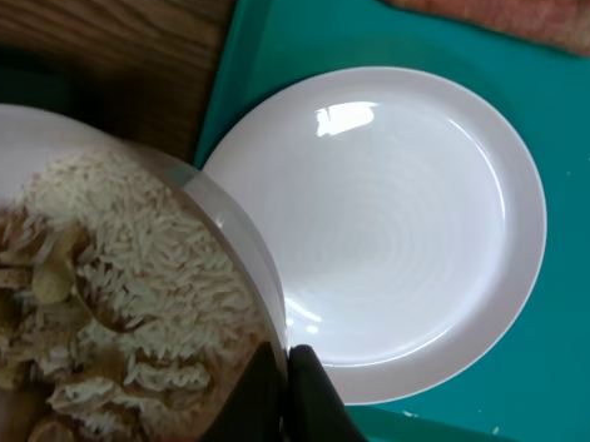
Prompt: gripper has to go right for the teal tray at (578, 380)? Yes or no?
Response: yes

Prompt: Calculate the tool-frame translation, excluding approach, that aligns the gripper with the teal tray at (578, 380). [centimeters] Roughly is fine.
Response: You'd move 19 cm to the right and 14 cm down.

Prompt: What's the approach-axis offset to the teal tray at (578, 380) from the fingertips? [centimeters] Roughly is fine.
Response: Estimated 12 cm.

